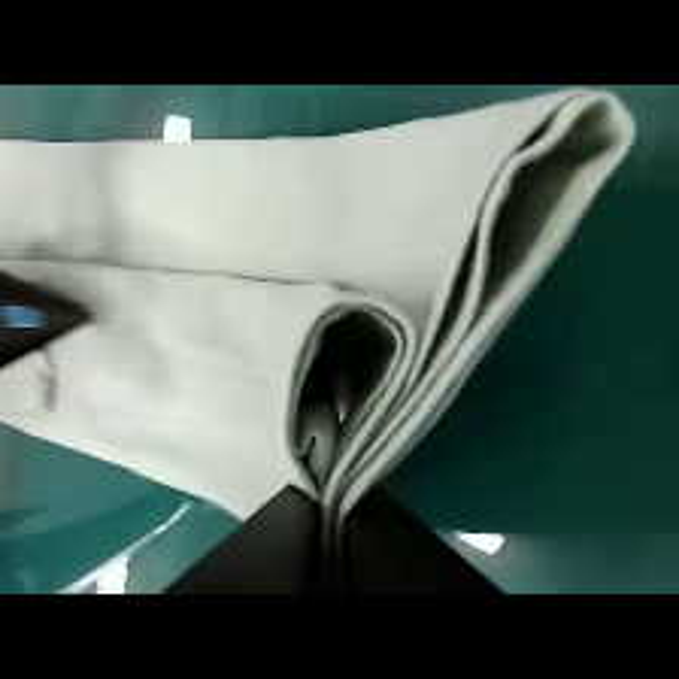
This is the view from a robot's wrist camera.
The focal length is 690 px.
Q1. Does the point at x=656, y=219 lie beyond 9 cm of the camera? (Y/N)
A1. Y

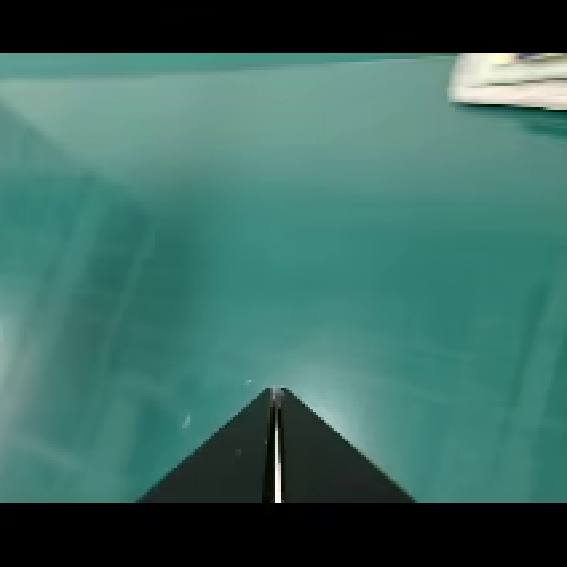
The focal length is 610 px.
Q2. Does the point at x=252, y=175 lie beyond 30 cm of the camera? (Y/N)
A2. Y

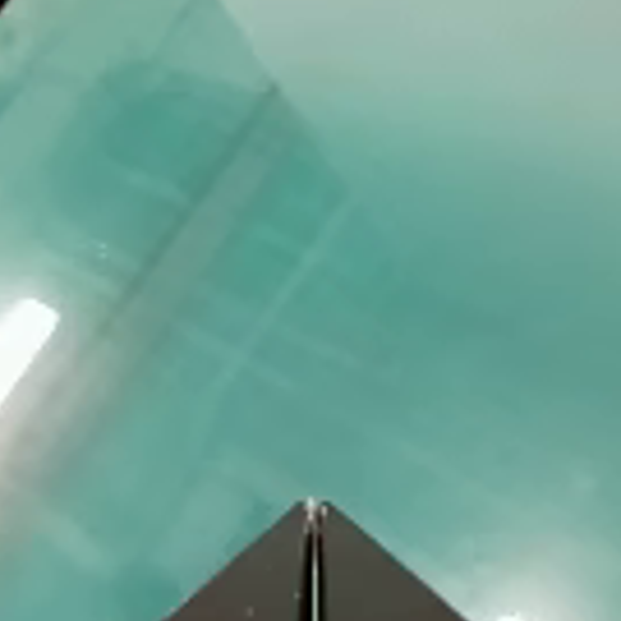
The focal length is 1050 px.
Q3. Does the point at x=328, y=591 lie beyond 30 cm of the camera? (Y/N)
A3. N

